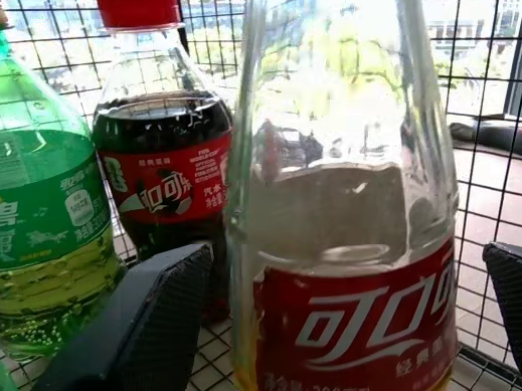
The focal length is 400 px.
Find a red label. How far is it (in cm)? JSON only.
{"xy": [350, 346], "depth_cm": 7.4}
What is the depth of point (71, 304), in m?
0.171
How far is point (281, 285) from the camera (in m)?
0.074
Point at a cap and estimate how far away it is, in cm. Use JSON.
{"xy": [127, 7], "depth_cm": 14.5}
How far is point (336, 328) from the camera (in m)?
0.074
